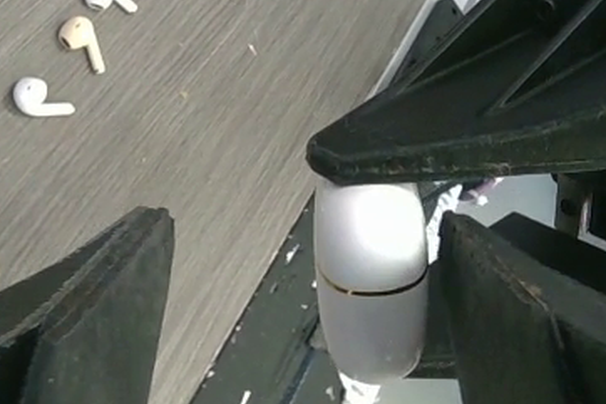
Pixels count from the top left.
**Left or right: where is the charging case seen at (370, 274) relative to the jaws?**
right

